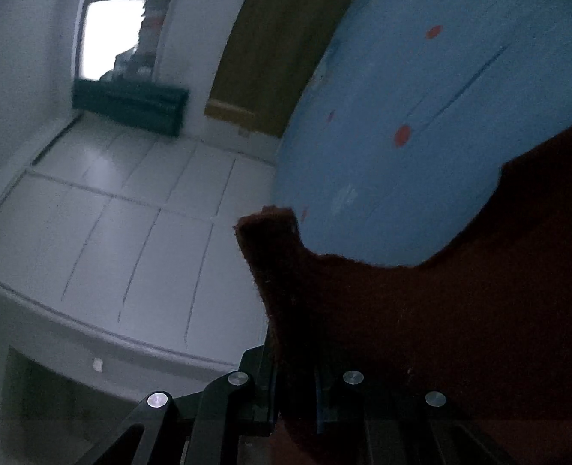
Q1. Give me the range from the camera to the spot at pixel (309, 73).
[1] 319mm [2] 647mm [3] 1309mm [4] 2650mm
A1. 3

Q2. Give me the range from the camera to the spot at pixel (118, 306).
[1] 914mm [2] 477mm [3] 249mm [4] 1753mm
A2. 1

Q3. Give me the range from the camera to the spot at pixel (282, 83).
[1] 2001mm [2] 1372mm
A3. 2

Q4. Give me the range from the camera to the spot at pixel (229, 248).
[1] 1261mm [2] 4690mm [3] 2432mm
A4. 1

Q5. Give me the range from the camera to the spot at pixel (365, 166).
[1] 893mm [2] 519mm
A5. 2

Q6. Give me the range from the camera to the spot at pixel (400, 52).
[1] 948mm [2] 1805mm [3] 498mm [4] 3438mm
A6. 3

